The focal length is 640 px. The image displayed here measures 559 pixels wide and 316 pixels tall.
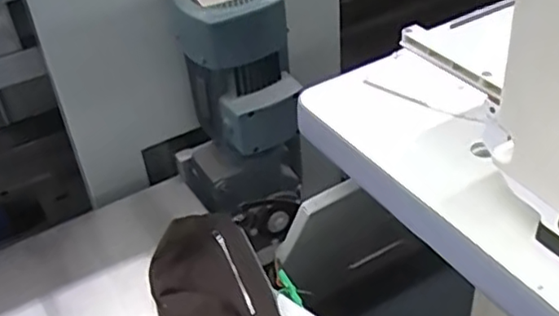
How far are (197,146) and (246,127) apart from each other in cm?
23.7

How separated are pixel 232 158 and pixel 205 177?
110 mm

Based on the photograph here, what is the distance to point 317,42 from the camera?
1.125 metres

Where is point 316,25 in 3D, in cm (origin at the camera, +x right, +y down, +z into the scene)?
(6.5, -23.1, 111.5)

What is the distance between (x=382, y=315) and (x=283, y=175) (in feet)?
1.556

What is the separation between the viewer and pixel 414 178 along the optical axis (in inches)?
25.98

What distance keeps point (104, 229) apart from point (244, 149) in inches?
9.66

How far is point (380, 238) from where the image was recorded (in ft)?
4.053

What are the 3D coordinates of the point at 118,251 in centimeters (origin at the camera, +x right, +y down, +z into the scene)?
(-25.0, 14.4, 98.4)

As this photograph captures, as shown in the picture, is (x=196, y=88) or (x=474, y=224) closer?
(x=474, y=224)

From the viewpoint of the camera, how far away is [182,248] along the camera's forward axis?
83.3 centimetres

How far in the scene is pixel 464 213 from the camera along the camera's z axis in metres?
0.597

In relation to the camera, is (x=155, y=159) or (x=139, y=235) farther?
(x=155, y=159)

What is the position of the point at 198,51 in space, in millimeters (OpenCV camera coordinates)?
(-114, -149, 889)

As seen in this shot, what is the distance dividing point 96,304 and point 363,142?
0.399 metres

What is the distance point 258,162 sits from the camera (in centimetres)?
105.7

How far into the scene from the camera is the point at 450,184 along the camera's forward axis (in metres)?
0.646

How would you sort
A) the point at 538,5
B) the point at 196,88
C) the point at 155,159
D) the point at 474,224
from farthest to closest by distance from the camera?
the point at 155,159
the point at 196,88
the point at 474,224
the point at 538,5

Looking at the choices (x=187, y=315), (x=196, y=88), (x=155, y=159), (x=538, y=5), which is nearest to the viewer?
(x=538, y=5)

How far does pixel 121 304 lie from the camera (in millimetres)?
810

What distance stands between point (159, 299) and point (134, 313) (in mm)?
56

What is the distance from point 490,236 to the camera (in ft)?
1.884

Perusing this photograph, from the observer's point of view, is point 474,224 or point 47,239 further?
point 47,239
